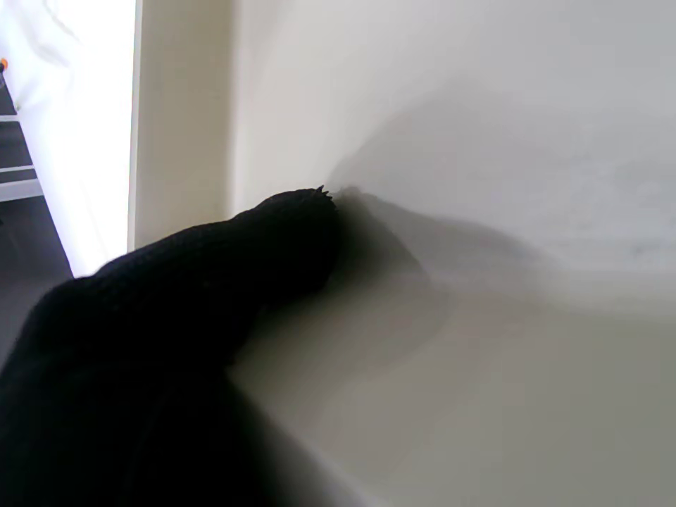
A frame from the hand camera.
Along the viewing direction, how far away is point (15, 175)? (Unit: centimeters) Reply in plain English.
Along the camera's viewing axis, point (15, 175) is 237.5 centimetres out.
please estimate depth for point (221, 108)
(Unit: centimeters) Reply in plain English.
The camera sees point (221, 108) at a depth of 15.6 centimetres.
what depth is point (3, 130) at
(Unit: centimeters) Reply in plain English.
The range from the camera to point (3, 130) is 253.0 centimetres.
